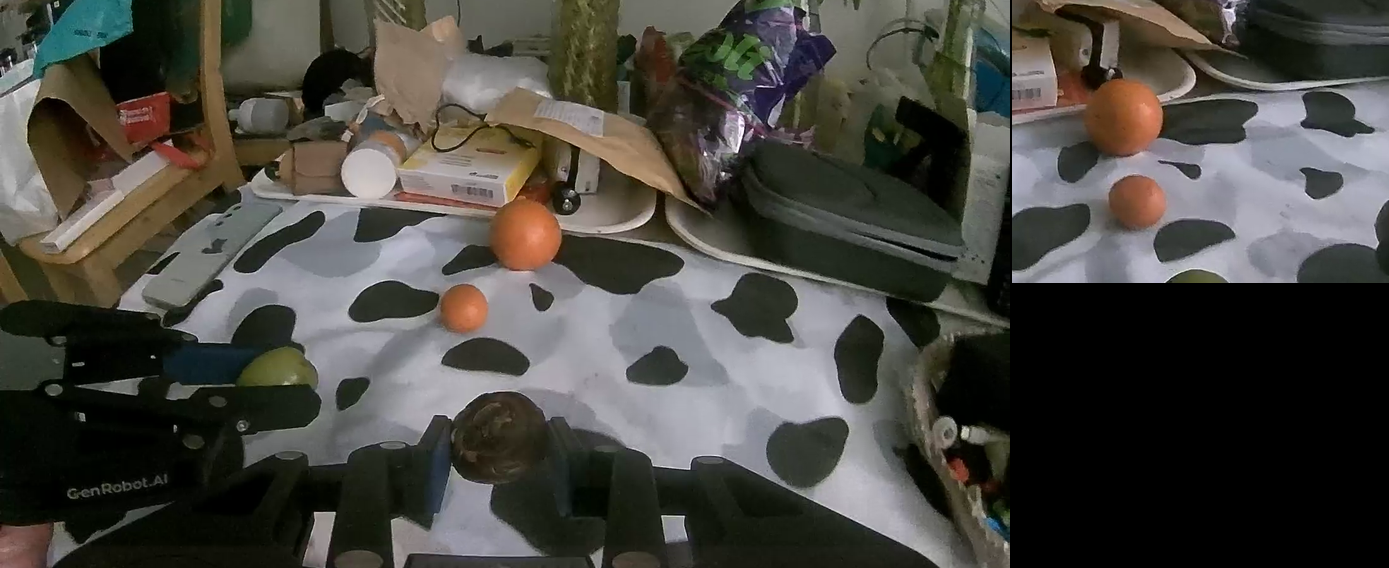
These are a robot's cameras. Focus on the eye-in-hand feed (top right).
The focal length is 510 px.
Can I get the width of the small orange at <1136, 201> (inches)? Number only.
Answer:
1.3
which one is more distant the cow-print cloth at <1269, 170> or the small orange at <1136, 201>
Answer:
cow-print cloth
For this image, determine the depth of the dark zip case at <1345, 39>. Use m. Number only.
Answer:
0.431
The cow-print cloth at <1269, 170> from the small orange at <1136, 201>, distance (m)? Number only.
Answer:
0.105
